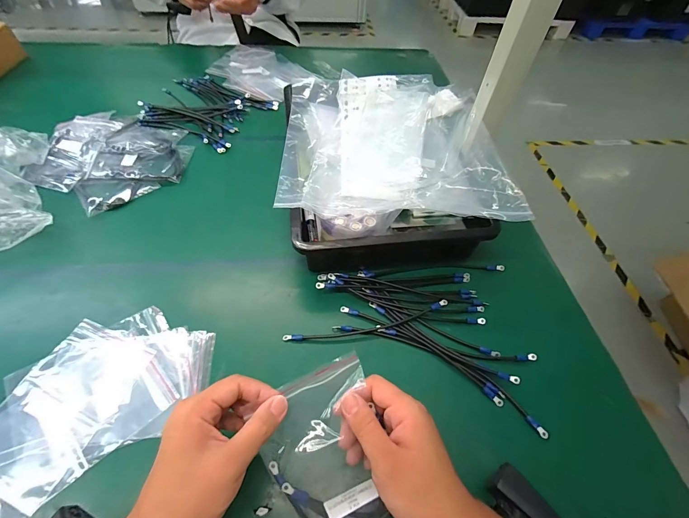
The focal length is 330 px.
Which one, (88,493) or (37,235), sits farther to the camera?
(37,235)

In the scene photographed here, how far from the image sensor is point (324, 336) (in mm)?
436

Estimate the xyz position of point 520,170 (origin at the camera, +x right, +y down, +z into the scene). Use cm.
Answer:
(110.9, -56.1, 208.5)

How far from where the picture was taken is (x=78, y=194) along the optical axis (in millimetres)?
562

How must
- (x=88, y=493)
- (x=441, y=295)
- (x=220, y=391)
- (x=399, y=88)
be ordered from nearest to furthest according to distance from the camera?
(x=220, y=391)
(x=88, y=493)
(x=441, y=295)
(x=399, y=88)

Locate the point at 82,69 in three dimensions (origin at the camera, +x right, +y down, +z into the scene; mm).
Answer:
(-704, -506, 886)

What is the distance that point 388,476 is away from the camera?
0.27m

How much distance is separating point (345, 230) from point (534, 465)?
0.34m

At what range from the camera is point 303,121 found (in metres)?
0.63

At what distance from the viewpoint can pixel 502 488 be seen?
298 millimetres

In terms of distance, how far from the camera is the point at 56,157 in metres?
0.61

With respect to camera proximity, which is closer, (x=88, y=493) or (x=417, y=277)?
(x=88, y=493)

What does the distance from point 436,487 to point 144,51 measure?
1.19m

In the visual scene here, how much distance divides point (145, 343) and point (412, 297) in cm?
35.8

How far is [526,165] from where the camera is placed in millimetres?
2059

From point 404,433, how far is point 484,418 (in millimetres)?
157

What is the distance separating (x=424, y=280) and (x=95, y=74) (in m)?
1.03

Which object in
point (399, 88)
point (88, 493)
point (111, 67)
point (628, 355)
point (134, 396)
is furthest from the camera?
point (628, 355)

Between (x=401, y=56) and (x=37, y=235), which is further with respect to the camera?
(x=401, y=56)

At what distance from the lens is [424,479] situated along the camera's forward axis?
0.865ft

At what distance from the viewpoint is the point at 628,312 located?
52.18 inches

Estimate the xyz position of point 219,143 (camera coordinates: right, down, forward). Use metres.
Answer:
(-0.254, -0.234, 0.671)

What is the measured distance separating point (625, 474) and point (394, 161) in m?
0.51
